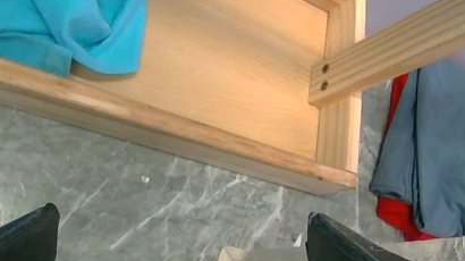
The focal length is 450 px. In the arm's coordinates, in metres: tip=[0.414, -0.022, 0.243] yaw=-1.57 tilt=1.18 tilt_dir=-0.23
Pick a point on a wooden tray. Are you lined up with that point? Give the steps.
Wooden tray: at (248, 10)
Spot straight below the gripper: (49, 250)
Gap right in the image ≈ 0.178 m
Gap up in the image ≈ 0.255 m
Image right, in the arm's axes = (cos(yaw), sin(yaw)) = (cos(-1.57), sin(-1.57)) = (0.001, -1.000)
Image up, in the arm's axes = (-sin(yaw), cos(yaw)) = (1.000, 0.001)
Move = gap right × image right + gap up × image up = 0.178 × (0.001, -1.000) + 0.255 × (1.000, 0.001) = (0.255, -0.178) m
New position = tip + move = (0.414, -0.022) + (0.255, -0.178) = (0.669, -0.200) m
Length of the move = √(0.255² + (-0.178)²) = 0.311 m
Lined up (within 0.02 m)? 0.311 ≥ 0.02, so no
